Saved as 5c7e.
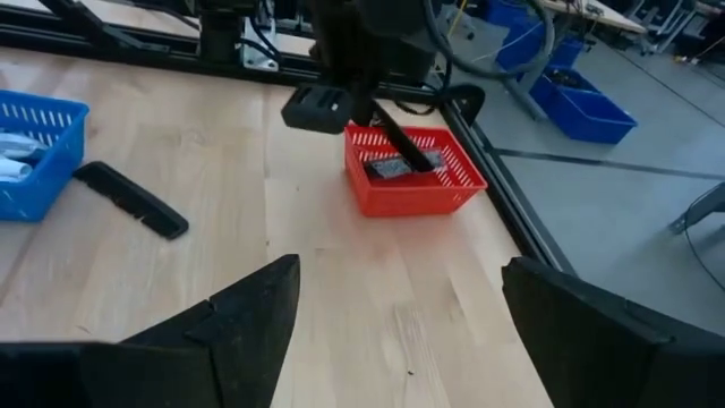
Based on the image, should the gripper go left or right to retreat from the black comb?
Right
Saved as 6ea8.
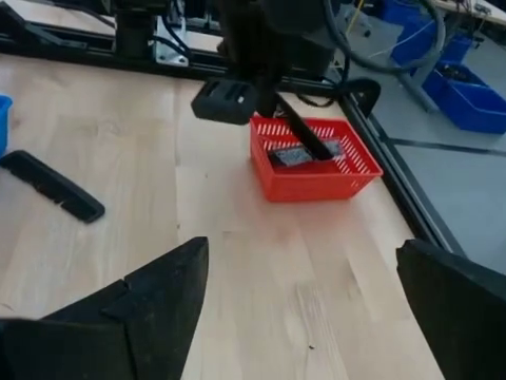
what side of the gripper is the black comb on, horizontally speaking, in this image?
Left
